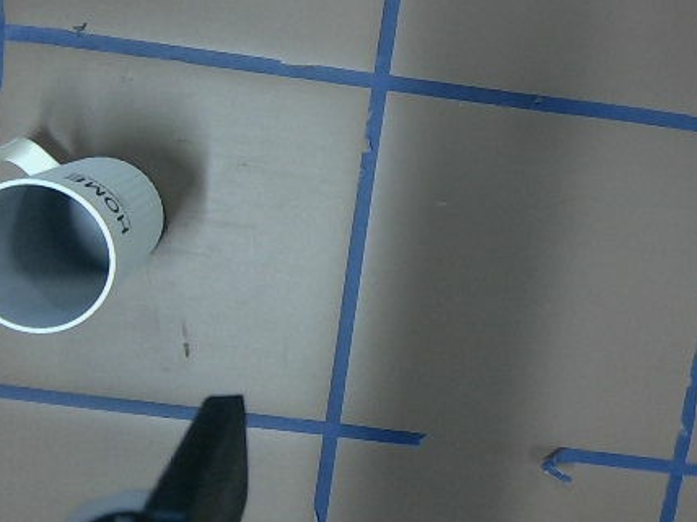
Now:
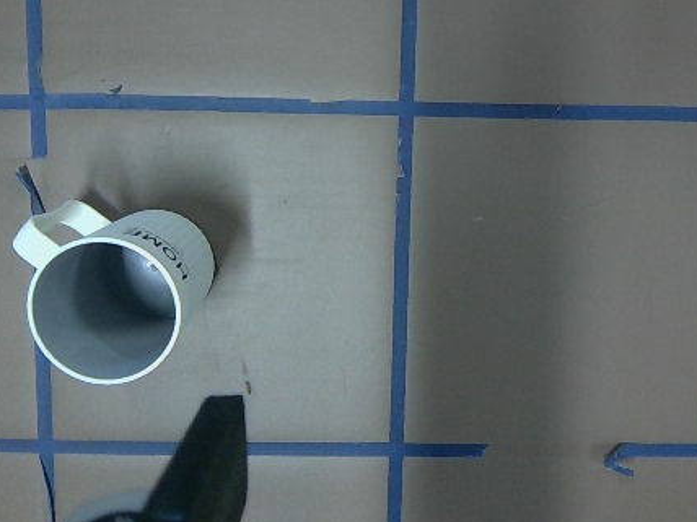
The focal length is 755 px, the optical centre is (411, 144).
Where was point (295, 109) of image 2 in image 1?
[264, 69]
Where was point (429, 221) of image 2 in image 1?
[390, 201]
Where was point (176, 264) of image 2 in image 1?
[117, 216]
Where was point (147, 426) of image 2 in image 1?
[78, 378]
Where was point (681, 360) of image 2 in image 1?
[634, 371]
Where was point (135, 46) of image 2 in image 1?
out of view
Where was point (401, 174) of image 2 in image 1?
[367, 149]
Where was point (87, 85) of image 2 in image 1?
[49, 19]
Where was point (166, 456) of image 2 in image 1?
[96, 410]
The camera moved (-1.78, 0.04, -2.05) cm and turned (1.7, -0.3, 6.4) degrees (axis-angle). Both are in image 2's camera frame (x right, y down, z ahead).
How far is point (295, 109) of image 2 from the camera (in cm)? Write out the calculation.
Same point in image 1: (264, 69)
Lens distortion: small
Without the rotation = (264, 69) rotated by (-1.7, 0.3, -6.4) degrees = (262, 108)
Shift in x = 262 - 295 = -33 px
Pixels from centre = 262 - 411 = -149 px
Depth = (focal length · move right - pixels from centre · move ahead) / shift = (755 · (-1.78) - (-149) · (-2.05)) / (-33) = (-1343.9 - 305.45) / (-33) = -1649.35 / (-33) = 50.0 cm
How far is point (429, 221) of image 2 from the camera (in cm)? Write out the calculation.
Same point in image 1: (390, 201)
Lens distortion: small
Without the rotation = (390, 201) rotated by (-1.7, 0.3, -6.4) degrees = (402, 225)
Shift in x = 402 - 429 = -27 px
Pixels from centre = 402 - 411 = -9 px
Depth = (focal length · move right - pixels from centre · move ahead) / shift = (755 · (-1.78) - (-9) · (-2.05)) / (-27) = (-1343.9 - 18.45) / (-27) = -1362.35 / (-27) = 50.5 cm
